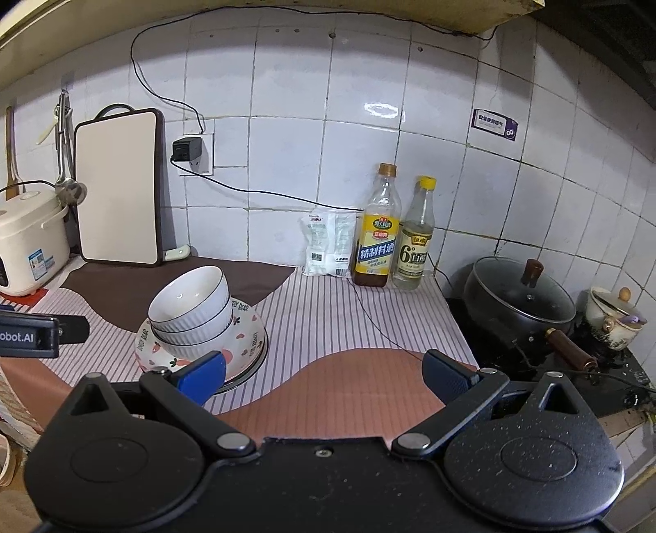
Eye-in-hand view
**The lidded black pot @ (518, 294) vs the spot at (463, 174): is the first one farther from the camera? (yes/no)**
no

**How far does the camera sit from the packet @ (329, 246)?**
25.4 inches

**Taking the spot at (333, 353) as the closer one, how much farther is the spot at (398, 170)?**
4.5 inches

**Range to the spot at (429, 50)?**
17.6 inches

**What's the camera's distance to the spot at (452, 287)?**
29.0 inches

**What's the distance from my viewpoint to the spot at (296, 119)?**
21.3 inches

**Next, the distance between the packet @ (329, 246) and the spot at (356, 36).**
17.6 inches

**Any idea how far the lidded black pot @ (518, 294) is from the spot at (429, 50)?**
19.9 inches

